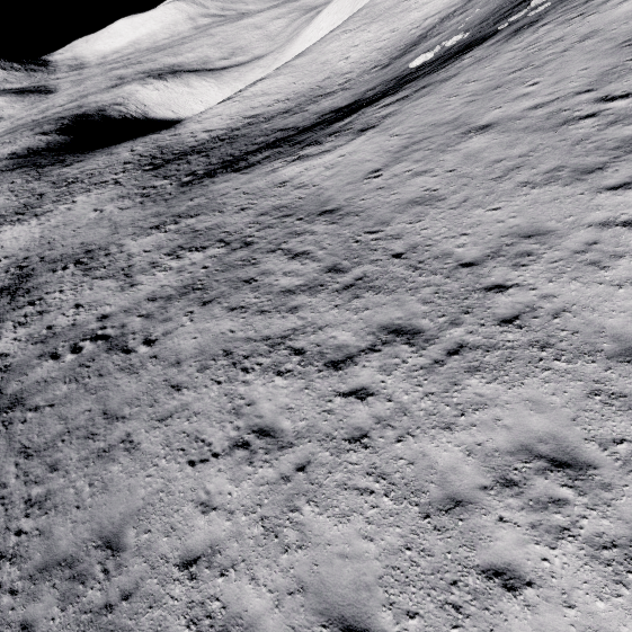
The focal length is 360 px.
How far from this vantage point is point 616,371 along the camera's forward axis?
6.19 metres

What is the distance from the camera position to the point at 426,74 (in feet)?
74.9

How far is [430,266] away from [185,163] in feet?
114

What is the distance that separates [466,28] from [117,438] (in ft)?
119

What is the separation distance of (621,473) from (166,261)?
1870 cm

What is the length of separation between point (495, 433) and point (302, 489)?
385 cm

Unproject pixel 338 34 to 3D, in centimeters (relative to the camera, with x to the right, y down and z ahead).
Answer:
(337, -4162, 5372)

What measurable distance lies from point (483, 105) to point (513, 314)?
11498 millimetres

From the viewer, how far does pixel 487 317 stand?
26.6ft

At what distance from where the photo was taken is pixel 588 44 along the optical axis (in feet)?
45.2

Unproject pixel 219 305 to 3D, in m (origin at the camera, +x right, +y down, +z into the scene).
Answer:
(-3.56, -0.37, 13.42)

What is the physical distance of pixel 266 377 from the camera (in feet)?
32.1

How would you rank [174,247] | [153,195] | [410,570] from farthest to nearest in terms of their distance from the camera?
[153,195], [174,247], [410,570]

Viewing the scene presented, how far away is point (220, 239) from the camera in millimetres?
18009

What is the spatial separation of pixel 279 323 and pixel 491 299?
19.7 ft

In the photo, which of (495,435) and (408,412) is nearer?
(495,435)

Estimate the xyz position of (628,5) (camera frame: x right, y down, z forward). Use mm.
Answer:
(12463, -12405, 14162)

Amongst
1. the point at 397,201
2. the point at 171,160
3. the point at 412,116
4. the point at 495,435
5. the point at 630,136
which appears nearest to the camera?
the point at 495,435

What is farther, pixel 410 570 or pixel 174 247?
pixel 174 247

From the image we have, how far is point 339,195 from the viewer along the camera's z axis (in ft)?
51.7

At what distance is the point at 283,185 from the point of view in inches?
793

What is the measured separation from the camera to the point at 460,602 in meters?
5.08

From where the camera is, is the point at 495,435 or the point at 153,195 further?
the point at 153,195
